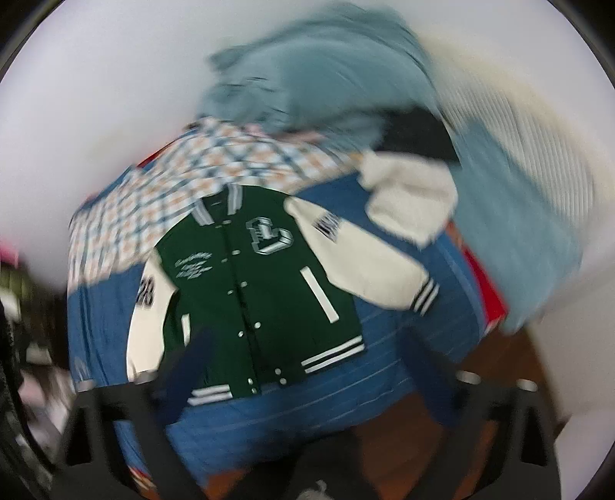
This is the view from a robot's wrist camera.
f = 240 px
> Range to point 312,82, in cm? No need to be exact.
58 centimeters.
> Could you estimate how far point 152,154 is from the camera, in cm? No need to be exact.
100 centimeters.
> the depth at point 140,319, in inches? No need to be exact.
23 inches.
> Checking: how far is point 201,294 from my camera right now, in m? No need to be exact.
0.61 meters.
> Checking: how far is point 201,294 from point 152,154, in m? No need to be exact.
0.97 meters.
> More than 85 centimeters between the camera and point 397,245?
No.
